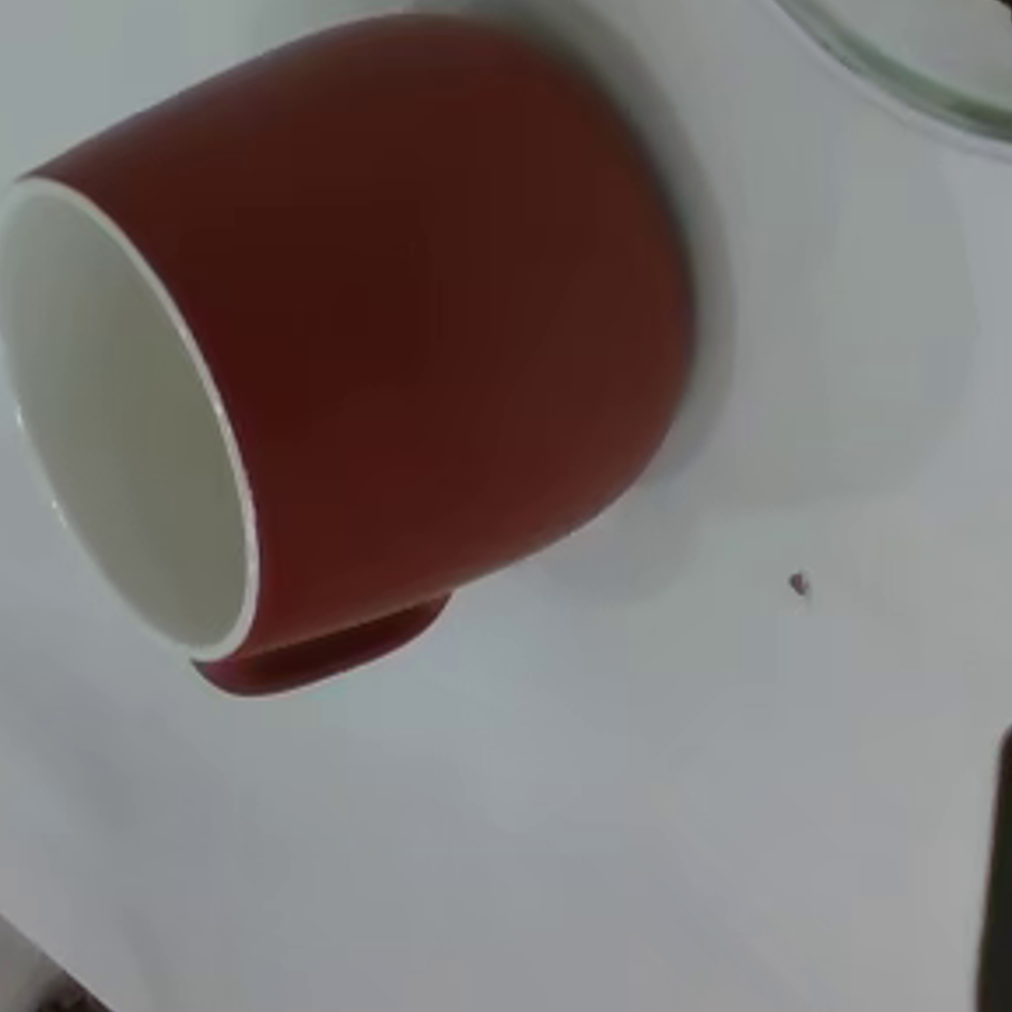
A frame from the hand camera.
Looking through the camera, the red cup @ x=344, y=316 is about 303 mm away.
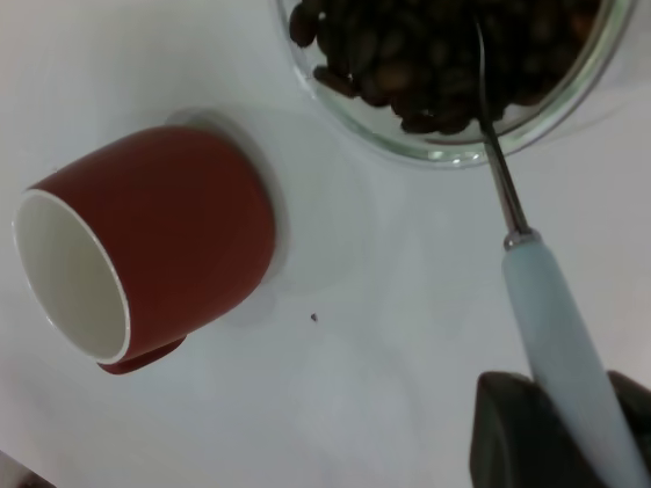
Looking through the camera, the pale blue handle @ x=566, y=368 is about 116 mm away.
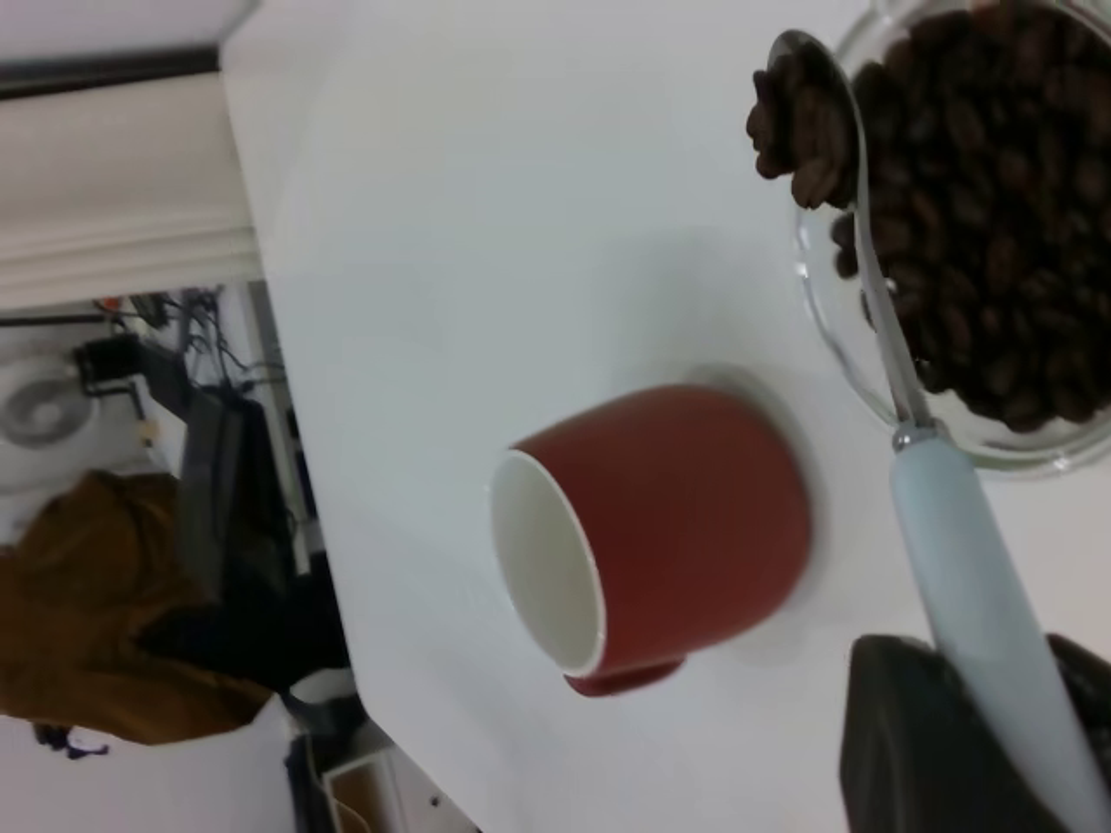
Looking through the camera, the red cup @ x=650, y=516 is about 330 mm away.
